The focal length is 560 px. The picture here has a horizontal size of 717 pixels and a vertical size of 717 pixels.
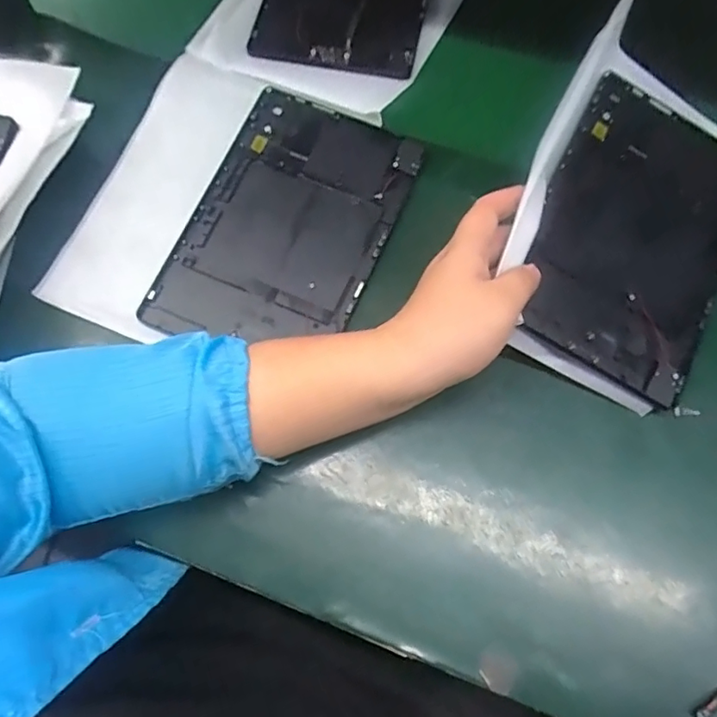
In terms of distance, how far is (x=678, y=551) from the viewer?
396 millimetres

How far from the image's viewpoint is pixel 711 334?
1.436 ft

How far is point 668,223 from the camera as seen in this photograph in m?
0.462

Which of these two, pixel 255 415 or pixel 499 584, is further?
pixel 499 584

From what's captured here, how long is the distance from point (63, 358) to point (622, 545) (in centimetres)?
40.7

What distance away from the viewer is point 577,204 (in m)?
0.447

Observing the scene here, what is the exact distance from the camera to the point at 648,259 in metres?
0.446

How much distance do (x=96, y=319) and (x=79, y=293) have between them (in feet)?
0.077

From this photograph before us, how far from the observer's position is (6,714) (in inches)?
7.48

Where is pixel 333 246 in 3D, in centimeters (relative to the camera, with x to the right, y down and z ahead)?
(-2.1, -8.7, 45.5)

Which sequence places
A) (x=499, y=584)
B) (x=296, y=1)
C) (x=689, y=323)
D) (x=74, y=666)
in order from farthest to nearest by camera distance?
(x=296, y=1) > (x=689, y=323) > (x=499, y=584) > (x=74, y=666)

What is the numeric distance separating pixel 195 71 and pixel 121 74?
0.068 meters

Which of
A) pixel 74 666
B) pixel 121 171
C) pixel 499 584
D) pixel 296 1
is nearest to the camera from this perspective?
pixel 74 666

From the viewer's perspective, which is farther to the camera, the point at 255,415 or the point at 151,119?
the point at 151,119

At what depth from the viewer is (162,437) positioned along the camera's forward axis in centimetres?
34.0

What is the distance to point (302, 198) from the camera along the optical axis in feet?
1.557

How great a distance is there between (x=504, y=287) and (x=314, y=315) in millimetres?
148

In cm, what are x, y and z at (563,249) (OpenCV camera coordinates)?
(15.0, -7.9, 42.5)

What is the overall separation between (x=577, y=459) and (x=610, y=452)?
2.4 cm

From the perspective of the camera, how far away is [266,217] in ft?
1.545

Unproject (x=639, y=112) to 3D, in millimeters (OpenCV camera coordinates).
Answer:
(230, -200, 485)

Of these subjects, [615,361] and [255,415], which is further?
[615,361]

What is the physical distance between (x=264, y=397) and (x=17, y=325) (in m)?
0.221
